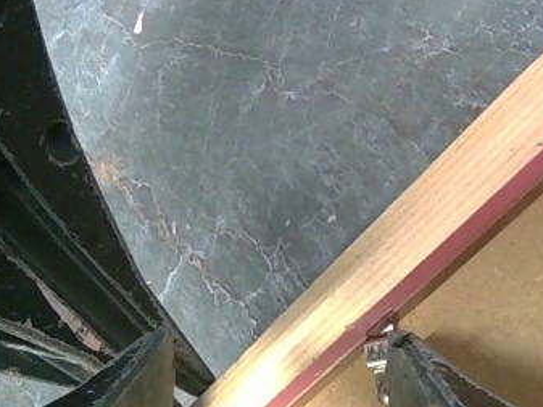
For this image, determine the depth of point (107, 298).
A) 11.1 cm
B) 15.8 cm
B)
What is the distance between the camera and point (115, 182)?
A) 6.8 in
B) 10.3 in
B)
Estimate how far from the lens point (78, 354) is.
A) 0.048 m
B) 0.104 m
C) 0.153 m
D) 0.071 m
C)
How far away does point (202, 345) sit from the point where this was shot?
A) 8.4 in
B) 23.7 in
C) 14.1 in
A)
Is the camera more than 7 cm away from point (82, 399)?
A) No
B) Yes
B)
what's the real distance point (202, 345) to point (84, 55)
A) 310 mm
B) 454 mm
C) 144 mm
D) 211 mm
C)
